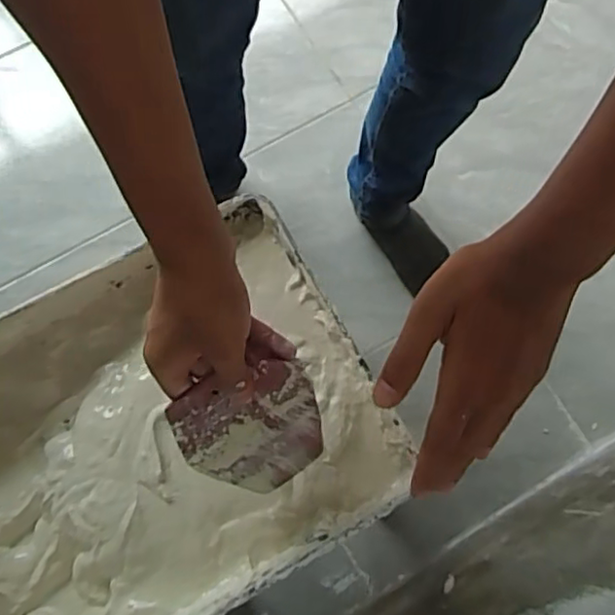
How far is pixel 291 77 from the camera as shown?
43.13 inches

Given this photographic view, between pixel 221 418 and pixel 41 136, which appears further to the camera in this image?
pixel 41 136

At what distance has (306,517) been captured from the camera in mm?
484

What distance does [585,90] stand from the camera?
3.609 feet

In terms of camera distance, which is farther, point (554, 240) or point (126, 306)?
point (126, 306)

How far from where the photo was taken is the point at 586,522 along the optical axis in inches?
27.29

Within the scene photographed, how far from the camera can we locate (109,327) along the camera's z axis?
528 mm

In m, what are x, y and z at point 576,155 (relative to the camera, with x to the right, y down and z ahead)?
(0.124, -0.070, 0.290)

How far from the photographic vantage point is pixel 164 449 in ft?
1.609

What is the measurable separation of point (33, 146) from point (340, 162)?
1.712 feet

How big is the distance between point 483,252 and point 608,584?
1.153 ft

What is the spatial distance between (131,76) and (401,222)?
27.70 inches

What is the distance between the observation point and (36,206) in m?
1.039

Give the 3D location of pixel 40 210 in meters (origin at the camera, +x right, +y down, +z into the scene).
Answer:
(-0.443, -0.161, 1.038)

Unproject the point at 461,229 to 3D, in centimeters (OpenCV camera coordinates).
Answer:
(26.2, -13.3, 107.2)

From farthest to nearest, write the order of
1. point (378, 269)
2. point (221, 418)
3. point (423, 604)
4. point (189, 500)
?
point (378, 269)
point (423, 604)
point (189, 500)
point (221, 418)

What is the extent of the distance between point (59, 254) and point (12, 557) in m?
0.613

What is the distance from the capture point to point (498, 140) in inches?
42.48

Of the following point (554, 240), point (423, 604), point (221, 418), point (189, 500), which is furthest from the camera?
point (423, 604)

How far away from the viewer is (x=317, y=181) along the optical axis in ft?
3.490

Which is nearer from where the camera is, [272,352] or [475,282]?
[475,282]

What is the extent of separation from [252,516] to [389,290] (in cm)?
59.5

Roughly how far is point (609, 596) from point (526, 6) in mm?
482
